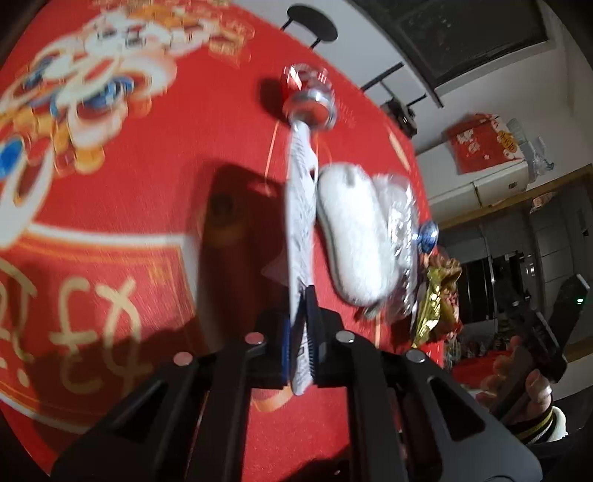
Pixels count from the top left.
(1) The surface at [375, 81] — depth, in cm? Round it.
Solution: Its depth is about 117 cm.
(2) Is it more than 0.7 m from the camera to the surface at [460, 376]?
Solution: Yes
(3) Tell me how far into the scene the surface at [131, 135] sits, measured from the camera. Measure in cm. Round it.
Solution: Close to 12 cm.
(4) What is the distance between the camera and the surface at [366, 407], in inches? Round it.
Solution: Somewhere near 2 in.
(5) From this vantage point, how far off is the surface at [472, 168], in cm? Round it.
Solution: I'd estimate 125 cm.
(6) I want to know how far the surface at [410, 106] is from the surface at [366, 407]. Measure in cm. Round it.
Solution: Estimated: 183 cm.
